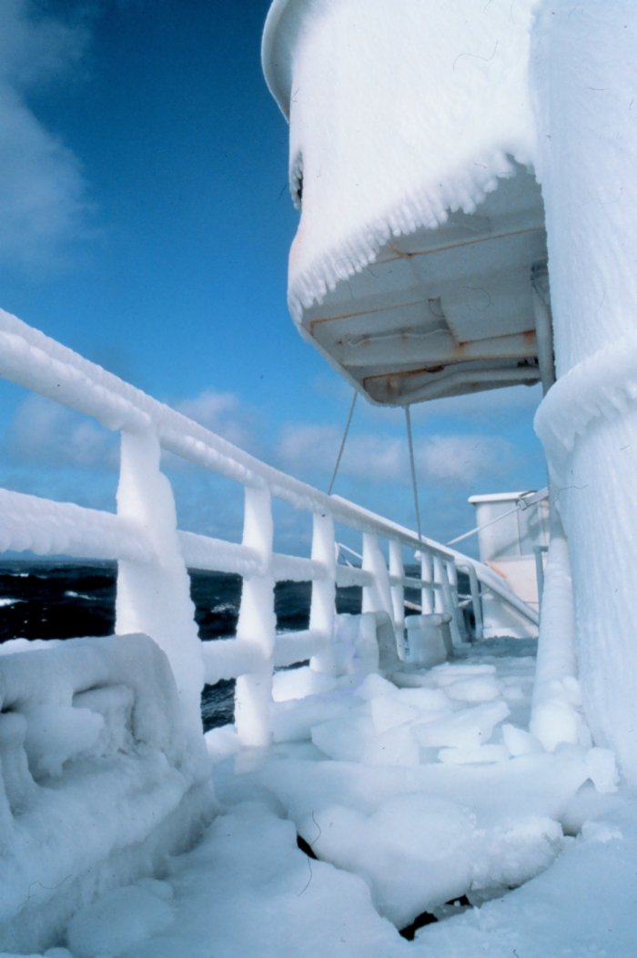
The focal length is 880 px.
- Estimate the camera's range to the ice chunk at <462, 727>.
a) 2.90 m
b) 1.53 m
- a) 2.90 m
- what depth is the railing post at <158, 576> at
a) 7.49 m
b) 2.66 m
c) 4.46 m
d) 1.59 m
- b) 2.66 m
- How far does the ice chunk at <462, 727> sit from the railing post at <158, 576>?
a) 1.97 m
b) 1.12 m
c) 0.63 m
d) 3.48 m
- b) 1.12 m
